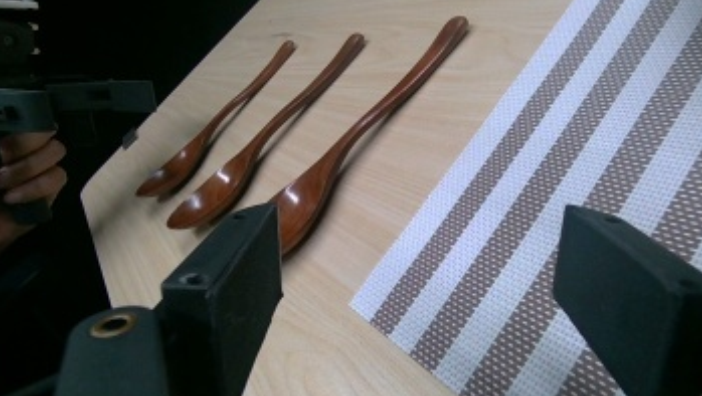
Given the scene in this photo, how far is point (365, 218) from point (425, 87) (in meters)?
0.084

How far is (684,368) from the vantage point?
0.059m

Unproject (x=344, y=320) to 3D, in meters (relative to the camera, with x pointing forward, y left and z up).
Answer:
(0.170, 0.002, -0.048)

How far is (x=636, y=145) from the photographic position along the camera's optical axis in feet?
0.454

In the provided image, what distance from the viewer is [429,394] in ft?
0.434

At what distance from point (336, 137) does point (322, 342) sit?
0.126 meters

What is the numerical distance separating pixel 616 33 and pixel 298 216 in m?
0.159

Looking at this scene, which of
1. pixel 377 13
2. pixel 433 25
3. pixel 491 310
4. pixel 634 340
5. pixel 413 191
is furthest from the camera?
pixel 377 13

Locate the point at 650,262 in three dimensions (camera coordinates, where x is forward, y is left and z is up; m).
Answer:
(0.062, -0.045, -0.010)

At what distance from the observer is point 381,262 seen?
17.7cm

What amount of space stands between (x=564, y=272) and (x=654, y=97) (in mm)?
95

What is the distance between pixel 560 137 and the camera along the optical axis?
15.9 centimetres

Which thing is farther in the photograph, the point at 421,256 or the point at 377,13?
the point at 377,13

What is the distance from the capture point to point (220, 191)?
0.278 m

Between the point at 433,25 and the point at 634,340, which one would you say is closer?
the point at 634,340

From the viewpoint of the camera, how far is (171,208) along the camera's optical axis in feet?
1.113

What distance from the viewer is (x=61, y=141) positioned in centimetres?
36.1

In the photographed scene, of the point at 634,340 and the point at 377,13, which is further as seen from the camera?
the point at 377,13

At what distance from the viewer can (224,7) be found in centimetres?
95.1

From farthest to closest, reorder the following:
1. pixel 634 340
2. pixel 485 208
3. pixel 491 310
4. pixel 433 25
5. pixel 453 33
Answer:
1. pixel 433 25
2. pixel 453 33
3. pixel 485 208
4. pixel 491 310
5. pixel 634 340

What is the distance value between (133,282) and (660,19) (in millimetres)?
324

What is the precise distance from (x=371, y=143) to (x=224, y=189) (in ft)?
0.338

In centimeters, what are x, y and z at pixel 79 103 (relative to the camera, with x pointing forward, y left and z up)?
(35.0, 21.1, 7.4)
